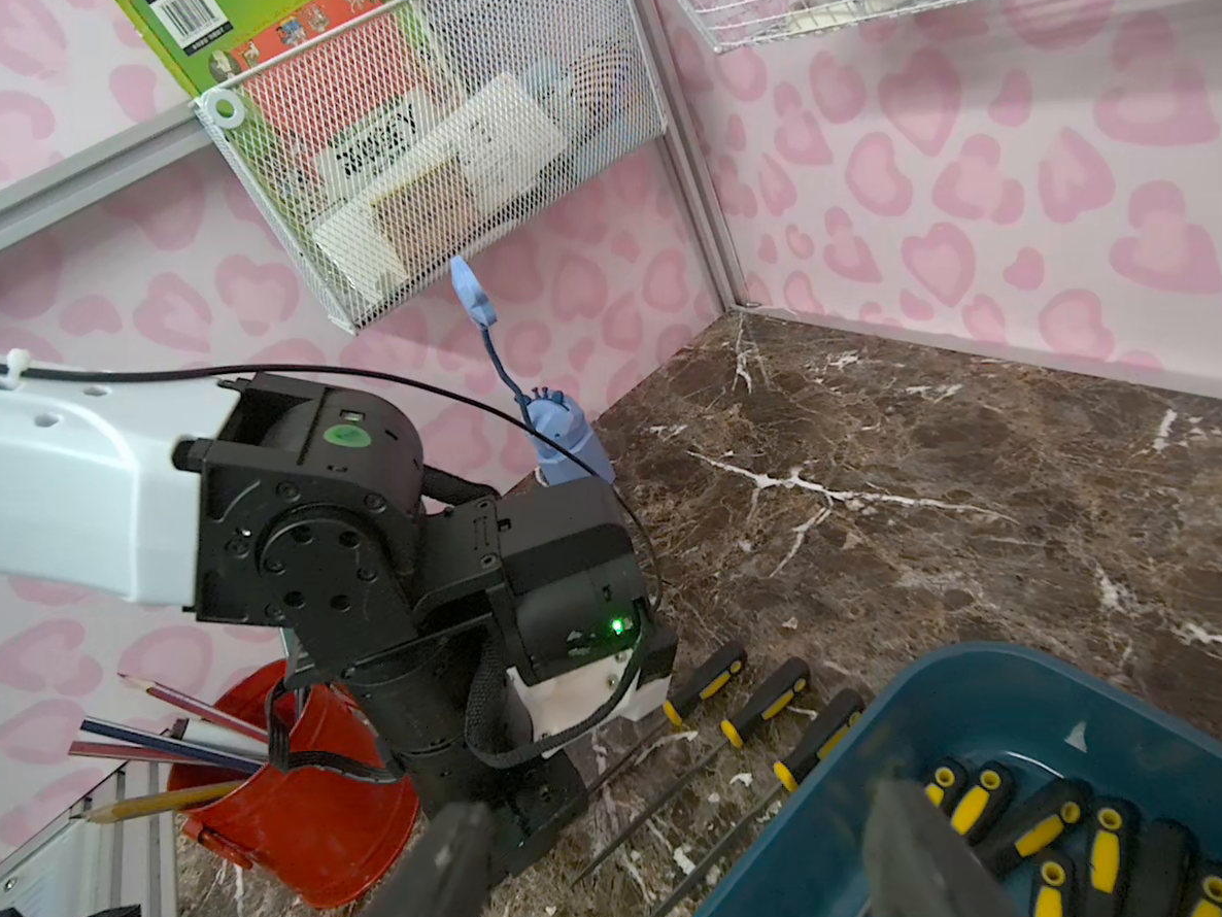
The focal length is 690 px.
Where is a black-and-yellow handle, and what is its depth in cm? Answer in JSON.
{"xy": [785, 684], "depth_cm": 40.8}
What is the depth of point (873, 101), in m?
0.58
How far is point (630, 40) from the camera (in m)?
0.63
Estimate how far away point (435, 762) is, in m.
0.28
